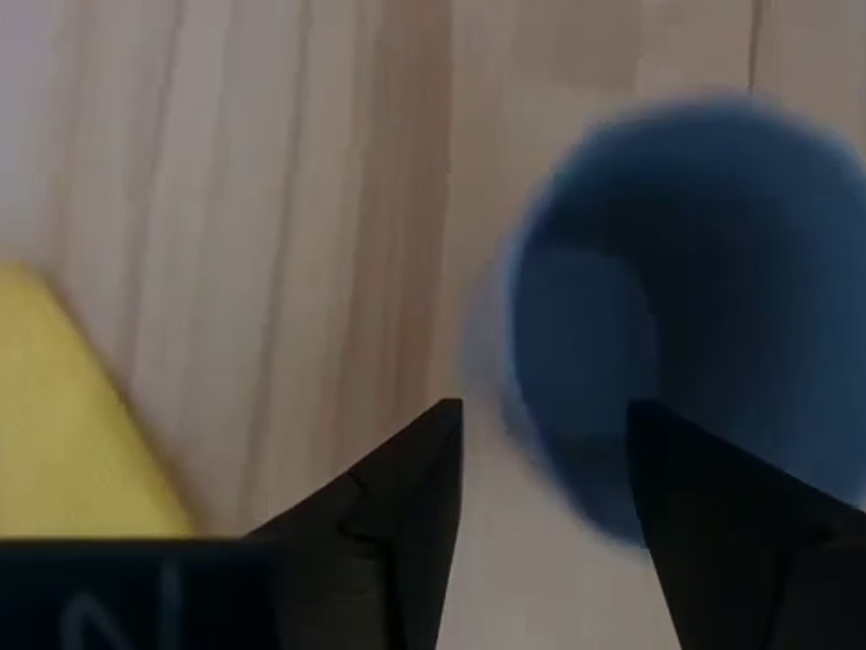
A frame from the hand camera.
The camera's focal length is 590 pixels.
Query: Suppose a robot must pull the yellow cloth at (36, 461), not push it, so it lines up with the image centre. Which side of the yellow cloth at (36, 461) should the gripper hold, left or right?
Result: Right
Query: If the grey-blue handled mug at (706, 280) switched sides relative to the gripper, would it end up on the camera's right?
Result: No
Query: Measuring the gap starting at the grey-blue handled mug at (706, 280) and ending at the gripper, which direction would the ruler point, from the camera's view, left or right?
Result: Left
